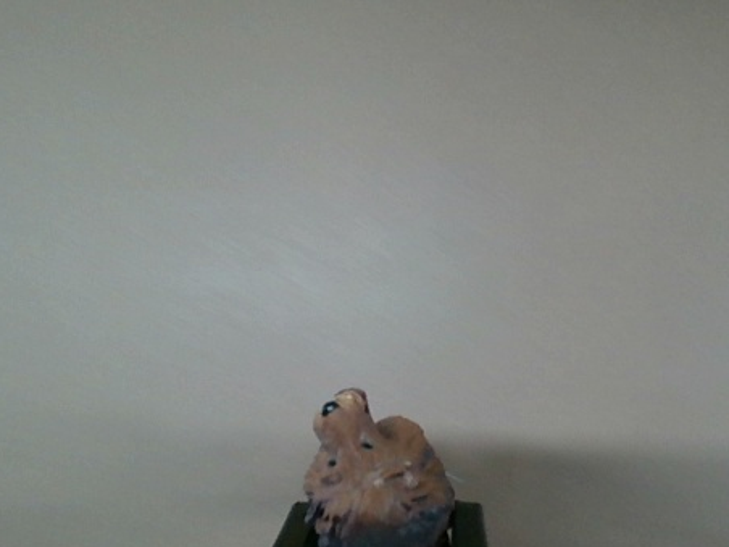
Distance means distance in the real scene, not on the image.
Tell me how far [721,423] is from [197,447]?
21.4 centimetres

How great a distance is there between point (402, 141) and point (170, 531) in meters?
0.186

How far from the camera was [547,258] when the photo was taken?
254 millimetres

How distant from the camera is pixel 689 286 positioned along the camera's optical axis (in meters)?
0.246

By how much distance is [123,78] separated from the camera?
283 mm

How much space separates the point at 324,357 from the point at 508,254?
8.7 cm

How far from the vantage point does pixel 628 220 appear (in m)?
0.252

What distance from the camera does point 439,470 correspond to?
0.136 metres

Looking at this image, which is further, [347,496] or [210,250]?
[210,250]

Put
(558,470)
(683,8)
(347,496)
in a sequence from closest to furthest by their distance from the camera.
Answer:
(347,496)
(558,470)
(683,8)

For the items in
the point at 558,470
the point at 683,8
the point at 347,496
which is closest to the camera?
the point at 347,496

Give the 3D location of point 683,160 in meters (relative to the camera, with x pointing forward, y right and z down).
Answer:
(0.254, 0.134, -0.048)

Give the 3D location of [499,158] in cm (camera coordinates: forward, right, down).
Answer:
(26.2, 5.7, -4.8)

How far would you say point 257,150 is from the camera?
10.77 inches

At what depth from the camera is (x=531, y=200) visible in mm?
258

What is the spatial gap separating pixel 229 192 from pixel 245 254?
0.027m

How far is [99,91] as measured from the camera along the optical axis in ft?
0.930

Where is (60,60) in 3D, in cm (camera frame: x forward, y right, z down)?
(28.7, -13.1, -9.2)

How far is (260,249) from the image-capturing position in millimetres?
268

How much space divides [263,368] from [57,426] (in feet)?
0.288

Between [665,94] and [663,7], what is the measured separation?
39 millimetres

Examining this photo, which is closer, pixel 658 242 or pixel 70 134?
pixel 658 242

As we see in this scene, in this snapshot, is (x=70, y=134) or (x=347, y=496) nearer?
(x=347, y=496)
